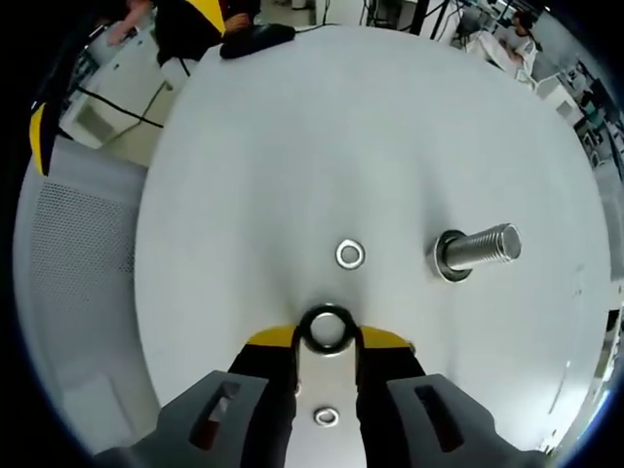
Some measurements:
Estimate where the small washer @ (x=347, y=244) is relative to the camera in 3D, returning x, y, z in inches with axes x right, y up, z backward. Answer: (0.7, -0.1, -5.1)
From the gripper camera's point of view, where exactly is the large bolt? Please answer with x, y, z in inches using the axes x right, y up, z backward. Answer: (3.1, -0.3, -3.8)
